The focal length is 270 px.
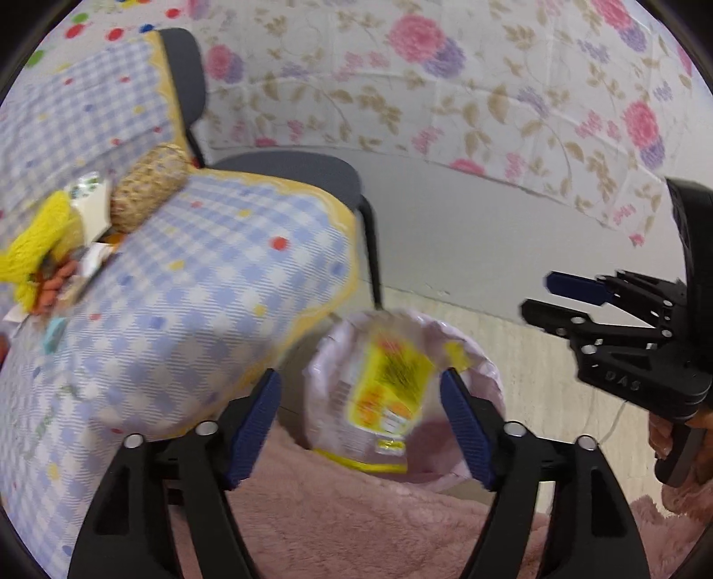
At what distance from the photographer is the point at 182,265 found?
20.4cm

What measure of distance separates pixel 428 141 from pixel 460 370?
0.442 metres

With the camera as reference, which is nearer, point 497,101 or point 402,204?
point 497,101

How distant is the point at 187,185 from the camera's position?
34.7 cm

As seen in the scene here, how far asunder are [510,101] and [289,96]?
472 millimetres

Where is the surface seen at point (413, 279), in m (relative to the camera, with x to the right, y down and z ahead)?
(0.156, -0.068, 0.774)

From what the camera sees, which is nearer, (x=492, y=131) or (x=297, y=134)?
(x=492, y=131)

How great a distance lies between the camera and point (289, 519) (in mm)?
149

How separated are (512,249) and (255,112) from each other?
0.721 meters

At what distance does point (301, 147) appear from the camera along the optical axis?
0.582 m

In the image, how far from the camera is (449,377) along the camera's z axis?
0.103m

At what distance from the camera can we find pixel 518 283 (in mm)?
643

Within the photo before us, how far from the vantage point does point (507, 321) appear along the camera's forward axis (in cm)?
76.0

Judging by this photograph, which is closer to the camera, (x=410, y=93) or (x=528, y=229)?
(x=410, y=93)

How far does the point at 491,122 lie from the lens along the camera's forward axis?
39.8 centimetres

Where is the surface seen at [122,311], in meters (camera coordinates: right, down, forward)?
(-0.195, 0.006, 0.164)

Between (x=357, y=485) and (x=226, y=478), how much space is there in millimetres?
170
